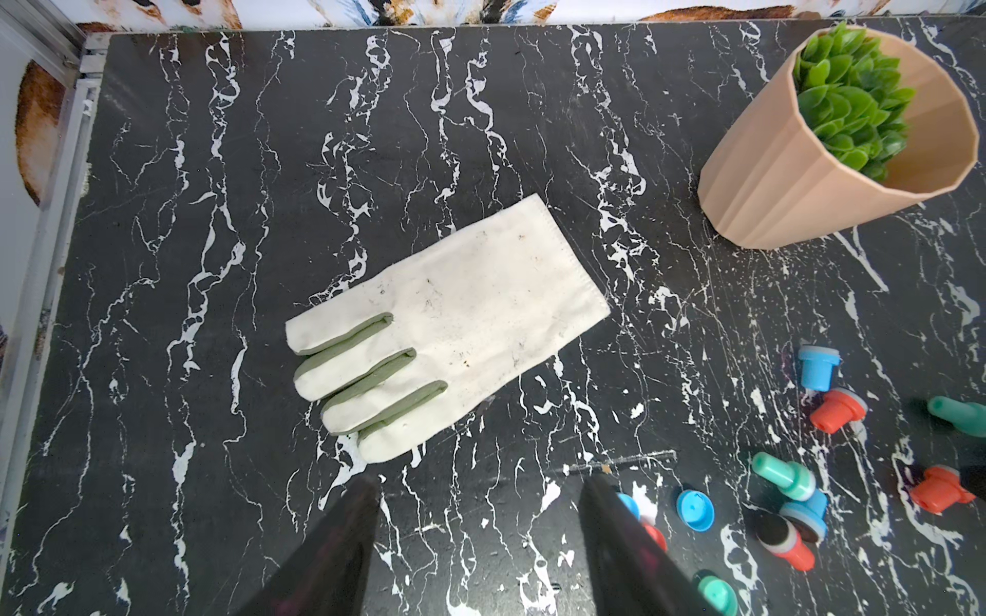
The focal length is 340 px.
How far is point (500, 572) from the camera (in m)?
0.256
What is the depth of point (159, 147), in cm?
32.6
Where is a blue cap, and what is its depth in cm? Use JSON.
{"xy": [696, 512], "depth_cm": 27.3}
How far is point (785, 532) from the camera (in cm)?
25.6
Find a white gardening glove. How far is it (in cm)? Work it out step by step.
Pixel: (467, 313)
Opposite edges: (331, 394), (579, 262)
Span in pixels = √((579 - 331)² + (394 - 262)²) = 281 px
Actual span ≈ 23.7 cm
Distance from the camera = focal length · actual span / span in pixels = 340 · 23.7 / 281 = 28.7 cm
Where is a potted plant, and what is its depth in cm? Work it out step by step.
Pixel: (789, 185)
Opposite edges: (798, 47), (858, 223)
Span in pixels = √((858 - 798)² + (223 - 47)²) = 186 px
Actual span ≈ 12.8 cm
Distance from the camera = focal length · actual span / span in pixels = 340 · 12.8 / 186 = 23.4 cm
